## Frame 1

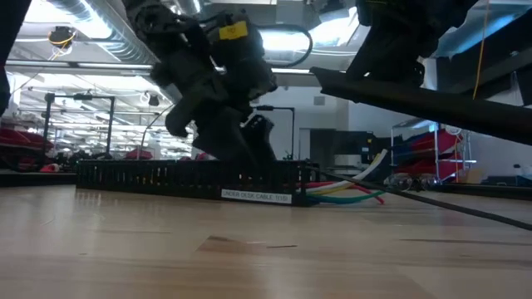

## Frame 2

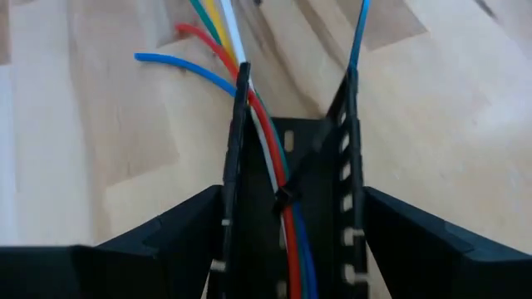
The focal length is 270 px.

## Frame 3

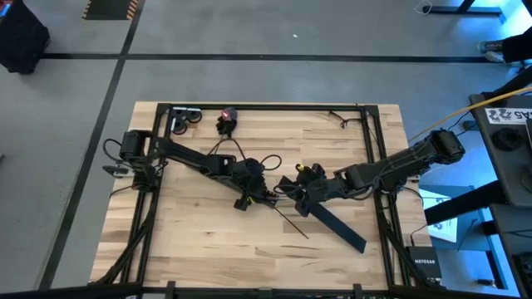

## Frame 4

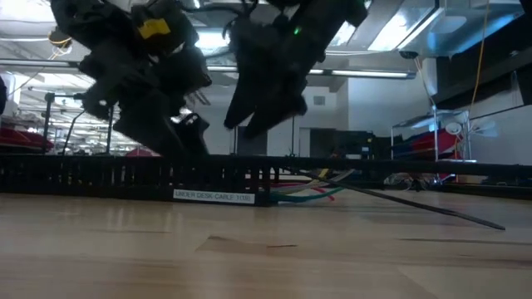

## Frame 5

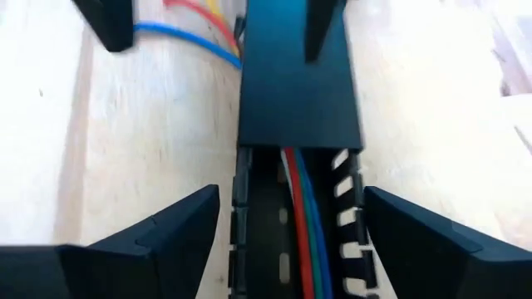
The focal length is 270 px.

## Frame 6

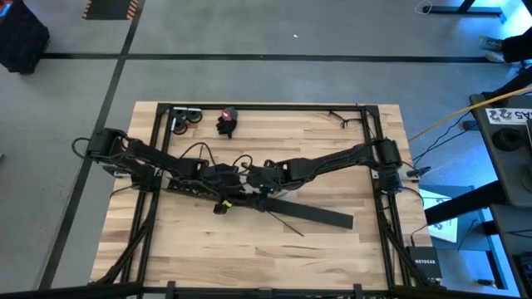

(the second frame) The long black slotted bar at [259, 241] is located three centimetres from the end effector's fingertips.
